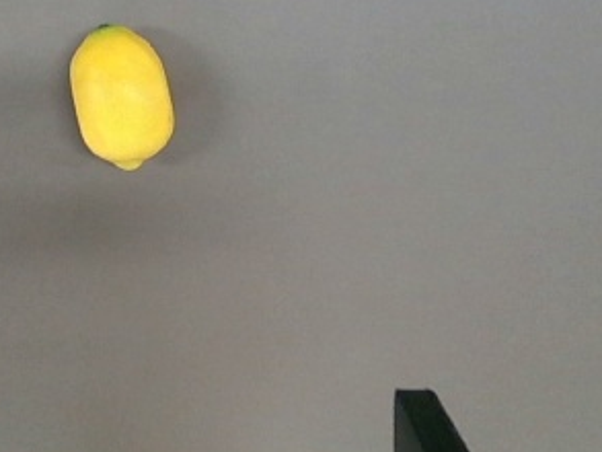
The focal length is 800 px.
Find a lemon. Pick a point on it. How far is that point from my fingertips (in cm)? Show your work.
Where the fingertips would meet: at (160, 405), depth ≈ 16.4 cm
Lemon: at (118, 77), depth ≈ 47.6 cm
Forward = object depth − fingertip depth = 47.6 − 16.4 = 31.2 cm
Right of the fingertips ≈ -4.6 cm
Down from the fingertips ≈ -8.3 cm
Straight-line distance = √(forward² + right² + down²) = √(31.2² + (-4.6)² + (-8.3)²) = 32.6 cm
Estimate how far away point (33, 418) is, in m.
0.583
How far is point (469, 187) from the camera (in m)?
0.543
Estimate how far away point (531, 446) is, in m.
0.581
